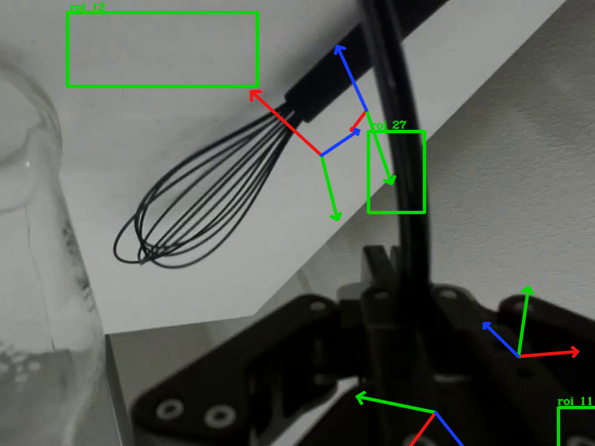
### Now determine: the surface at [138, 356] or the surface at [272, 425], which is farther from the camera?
The surface at [138, 356]

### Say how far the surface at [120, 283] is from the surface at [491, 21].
342 millimeters

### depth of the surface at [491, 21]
296 millimeters

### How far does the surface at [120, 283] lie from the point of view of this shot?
385 millimeters

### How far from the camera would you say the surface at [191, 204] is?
327 millimeters

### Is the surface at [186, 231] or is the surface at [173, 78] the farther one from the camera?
The surface at [186, 231]

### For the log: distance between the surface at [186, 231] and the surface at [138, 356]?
660 millimeters

